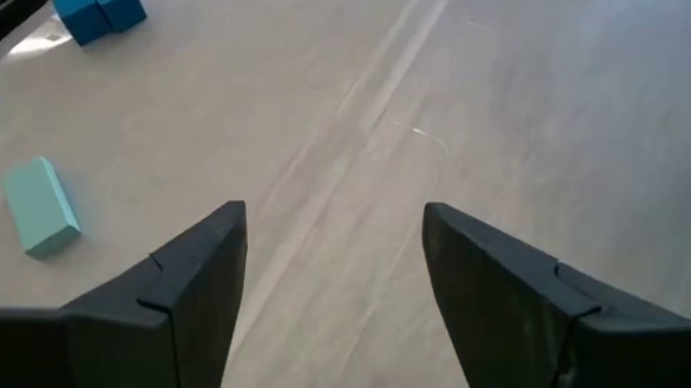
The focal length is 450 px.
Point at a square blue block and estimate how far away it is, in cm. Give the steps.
Location: (77, 9)
Edge pixels: (64, 24), (97, 5)
Apparent size = sqrt((97 - 64)^2 + (24 - 5)^2) = 38 px
True size: about 3.0 cm
Distance from the camera = focal length * true size / apparent size = 450 * 3.0 / 38 = 35.5 cm
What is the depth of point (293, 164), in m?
0.293
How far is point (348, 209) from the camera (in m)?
0.272
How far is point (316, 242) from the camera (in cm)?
26.3
